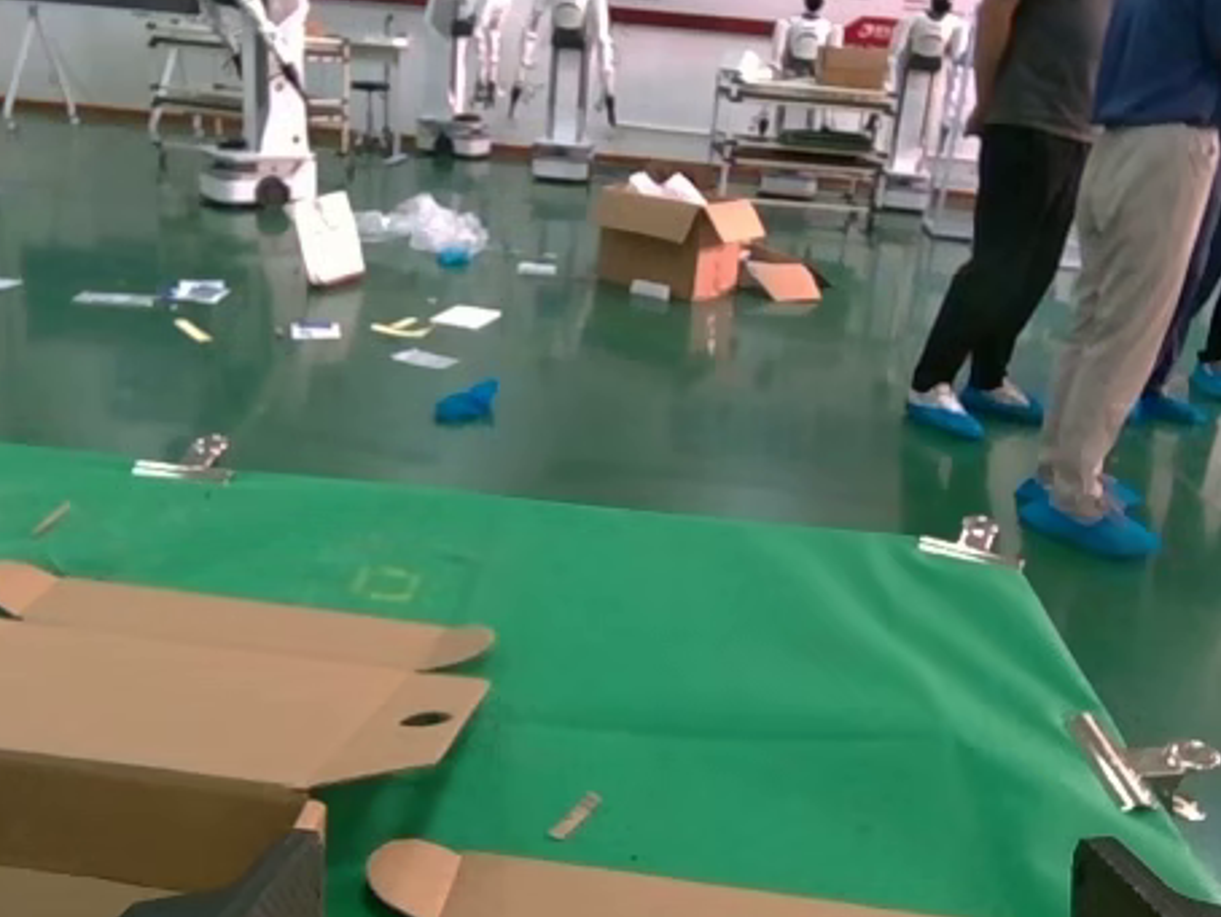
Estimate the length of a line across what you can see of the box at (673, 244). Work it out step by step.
Actual span ≈ 59.3 cm
Edges: (600, 237), (739, 252)
Span in pixels = sqrt((739 - 600)^2 + (252 - 237)^2) = 140 px
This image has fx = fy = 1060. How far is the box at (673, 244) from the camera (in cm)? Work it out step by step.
Depth = focal length * actual span / span in pixels = 1060 * 59.3 / 140 = 449.0 cm
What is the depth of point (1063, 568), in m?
2.430
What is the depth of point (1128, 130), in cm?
216.0
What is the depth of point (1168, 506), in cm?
281.2
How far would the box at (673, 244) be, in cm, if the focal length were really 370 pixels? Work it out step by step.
Depth = focal length * actual span / span in pixels = 370 * 59.3 / 140 = 156.7 cm
